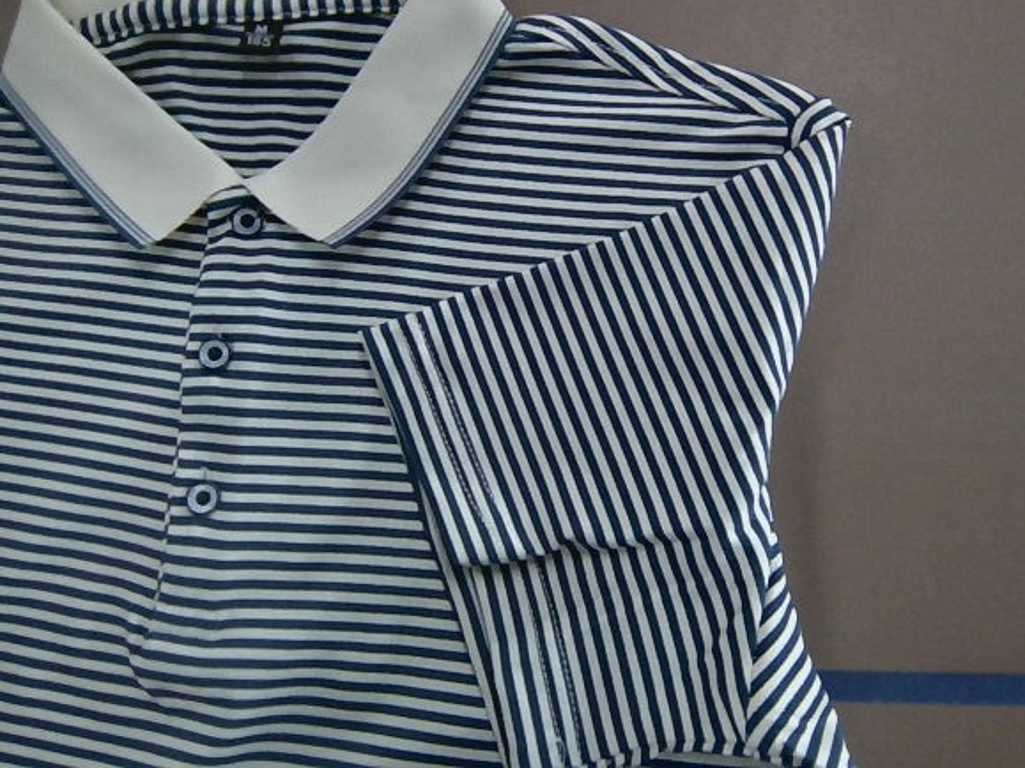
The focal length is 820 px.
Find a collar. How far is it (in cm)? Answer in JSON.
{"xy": [147, 174], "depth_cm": 29.7}
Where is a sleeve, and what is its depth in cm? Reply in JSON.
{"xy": [585, 400], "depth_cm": 27.9}
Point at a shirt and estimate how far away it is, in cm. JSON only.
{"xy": [408, 285], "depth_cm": 29.2}
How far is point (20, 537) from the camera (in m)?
0.281
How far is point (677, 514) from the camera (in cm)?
26.1
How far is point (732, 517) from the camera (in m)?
0.257
